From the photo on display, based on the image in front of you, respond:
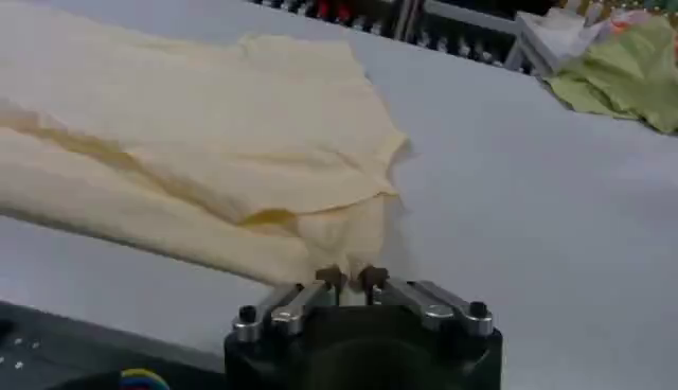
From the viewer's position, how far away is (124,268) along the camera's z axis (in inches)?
8.78

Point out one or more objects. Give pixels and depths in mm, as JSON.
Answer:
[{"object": "shirt", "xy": [202, 138], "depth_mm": 319}]

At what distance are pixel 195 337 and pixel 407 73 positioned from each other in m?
0.468

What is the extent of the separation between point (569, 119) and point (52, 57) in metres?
0.687

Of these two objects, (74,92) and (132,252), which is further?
(74,92)

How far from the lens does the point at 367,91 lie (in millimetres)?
454

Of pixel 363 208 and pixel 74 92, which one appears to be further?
pixel 74 92

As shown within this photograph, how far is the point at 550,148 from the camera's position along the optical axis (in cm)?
45.4

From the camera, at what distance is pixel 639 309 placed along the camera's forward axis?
28.0 cm

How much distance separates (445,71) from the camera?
0.572 metres

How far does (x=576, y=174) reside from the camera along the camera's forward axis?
1.376 feet

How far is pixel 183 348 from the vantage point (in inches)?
7.75

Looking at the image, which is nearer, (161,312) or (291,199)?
(161,312)

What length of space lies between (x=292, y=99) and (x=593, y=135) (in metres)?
0.440

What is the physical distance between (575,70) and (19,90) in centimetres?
84.4

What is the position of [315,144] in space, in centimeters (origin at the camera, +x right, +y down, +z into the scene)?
(-2.7, -5.6, 34.3)

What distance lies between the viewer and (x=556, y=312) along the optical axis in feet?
0.864

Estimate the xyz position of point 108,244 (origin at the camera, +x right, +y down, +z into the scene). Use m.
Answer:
(-0.158, 0.029, 0.235)
